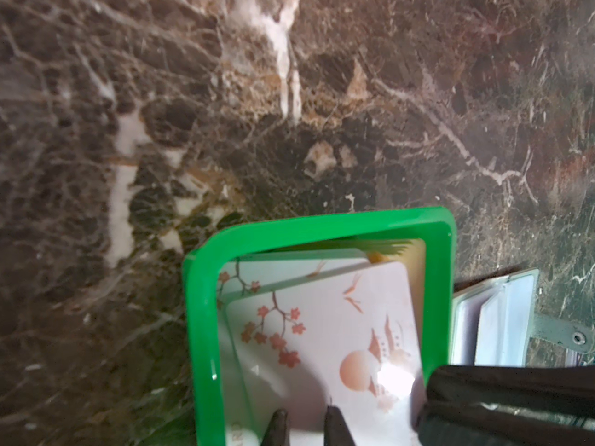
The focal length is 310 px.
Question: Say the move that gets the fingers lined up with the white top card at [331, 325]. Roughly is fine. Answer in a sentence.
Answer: For the TCP to aim directly at the white top card at [331, 325], the required in-plane correction is 9 millimetres right and 26 millimetres up.

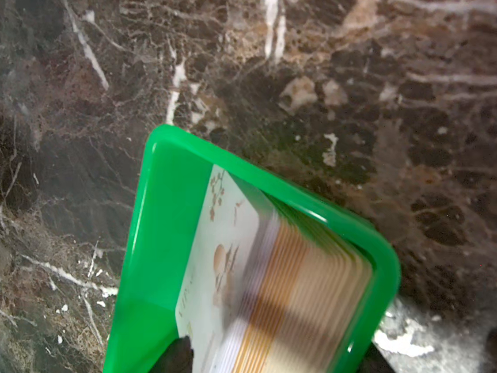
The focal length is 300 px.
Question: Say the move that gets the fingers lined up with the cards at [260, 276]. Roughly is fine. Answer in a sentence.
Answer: For the TCP to aim directly at the cards at [260, 276], the required in-plane correction is 1 millimetre left and 14 millimetres up.

